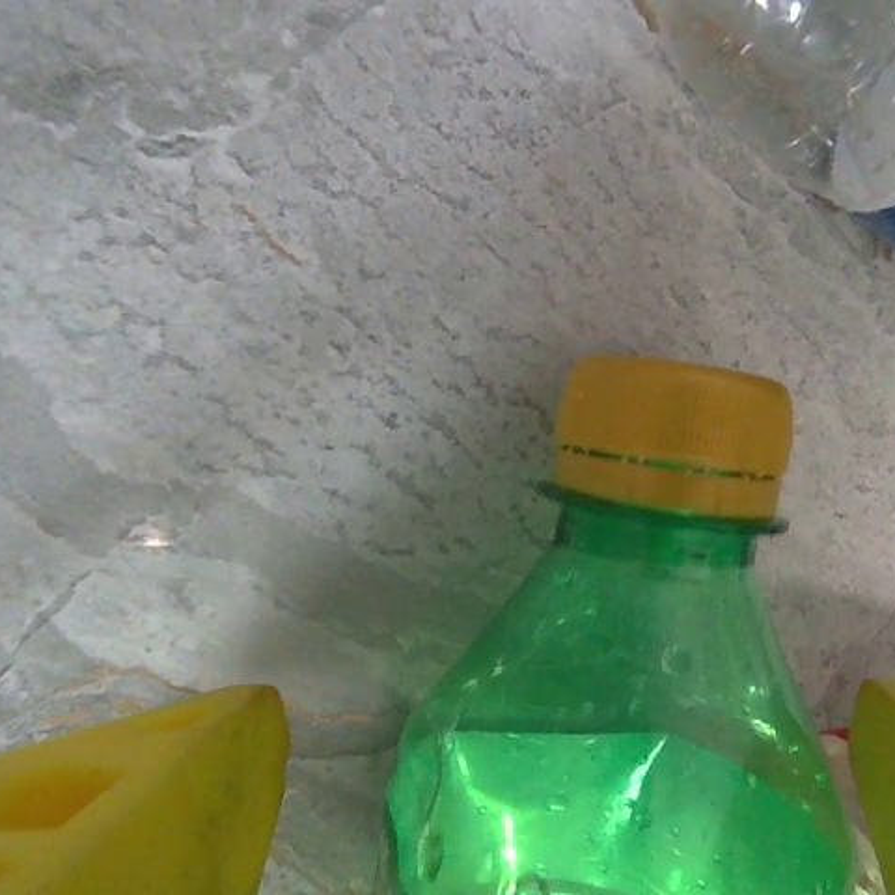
Would a gripper nudging the yellow cap at (672, 435) straight to the image's vertical midline push it left or right?

left

If the yellow cap at (672, 435) must end up exactly halfway across the photo, which way does it travel, right or left?

left

